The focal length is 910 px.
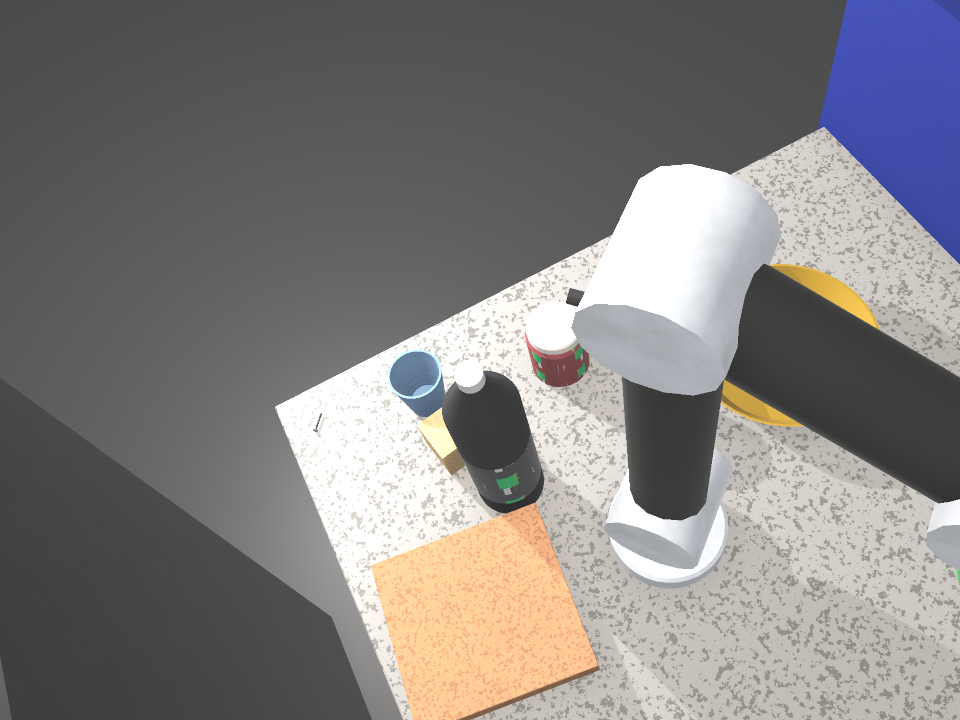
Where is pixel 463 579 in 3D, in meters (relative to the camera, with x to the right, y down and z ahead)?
(-0.020, 0.268, 1.107)

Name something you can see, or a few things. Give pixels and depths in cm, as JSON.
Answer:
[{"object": "box", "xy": [482, 618], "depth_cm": 108.1}, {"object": "cup", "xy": [417, 381], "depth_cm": 126.2}]

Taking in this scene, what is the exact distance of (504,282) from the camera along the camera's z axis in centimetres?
244.5

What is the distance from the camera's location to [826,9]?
271.2cm

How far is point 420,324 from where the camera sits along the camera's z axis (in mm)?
2427

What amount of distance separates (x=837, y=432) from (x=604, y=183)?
2008 mm

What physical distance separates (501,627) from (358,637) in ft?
3.533

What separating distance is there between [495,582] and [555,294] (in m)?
0.432

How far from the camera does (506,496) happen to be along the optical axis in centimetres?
111.0

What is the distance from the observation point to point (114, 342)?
2572 millimetres

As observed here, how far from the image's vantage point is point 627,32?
280.5 cm

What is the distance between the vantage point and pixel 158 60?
122.64 inches

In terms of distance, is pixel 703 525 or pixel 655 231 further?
pixel 703 525

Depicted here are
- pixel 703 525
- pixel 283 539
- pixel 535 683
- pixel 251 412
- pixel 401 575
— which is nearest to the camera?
pixel 703 525

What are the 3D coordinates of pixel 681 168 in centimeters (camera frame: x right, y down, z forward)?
(13.6, -12.9, 61.1)

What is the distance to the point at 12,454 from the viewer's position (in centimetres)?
96.8

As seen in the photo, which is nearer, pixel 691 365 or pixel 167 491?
pixel 691 365

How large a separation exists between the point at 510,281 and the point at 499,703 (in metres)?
1.536
